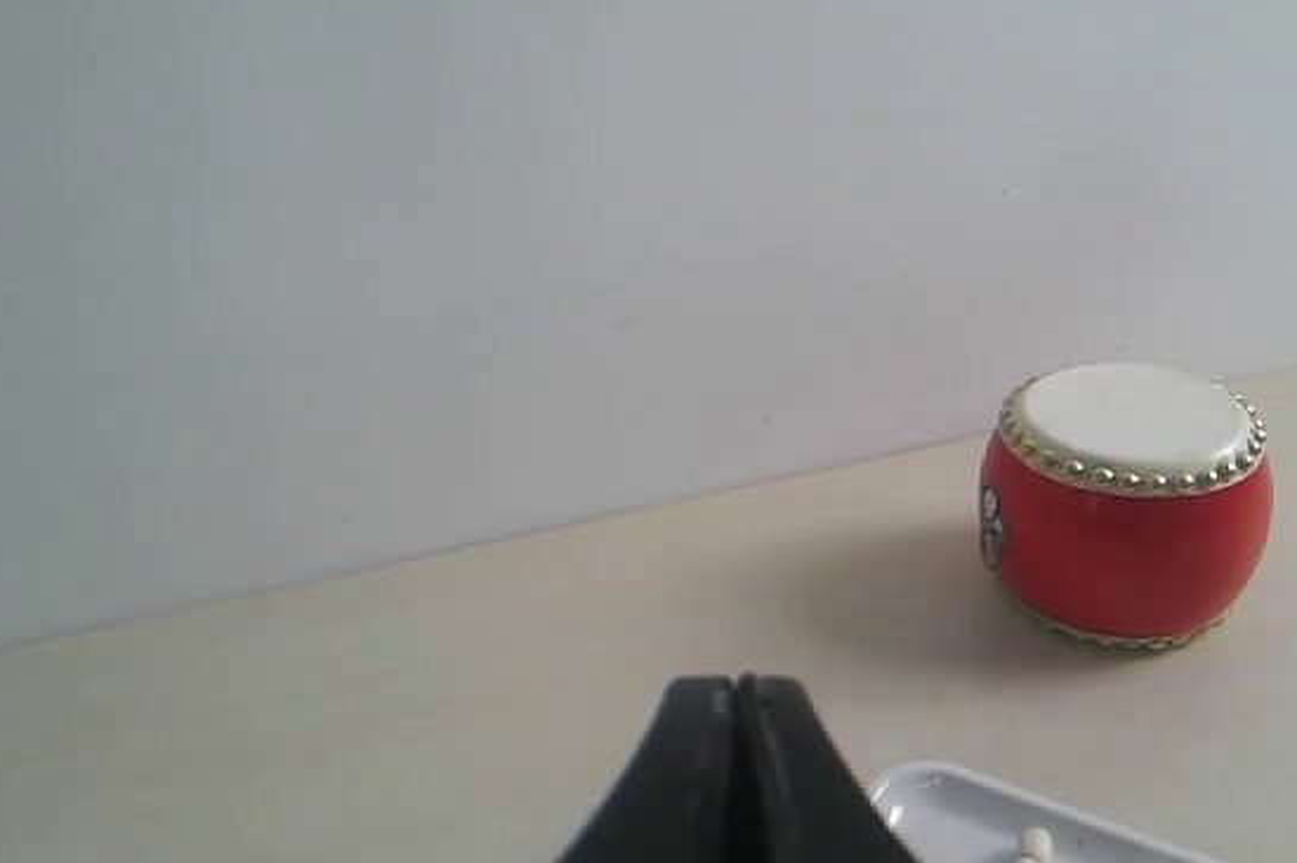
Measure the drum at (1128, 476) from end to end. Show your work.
True size ≈ 14.5 cm
Endpoints: (1104, 642), (1144, 367)
Size in pixels = sqrt((1144 - 1104)^2 + (642 - 367)^2) = 278 px
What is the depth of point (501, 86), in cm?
57.1
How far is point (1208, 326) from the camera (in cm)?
79.1
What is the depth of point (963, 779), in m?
0.49
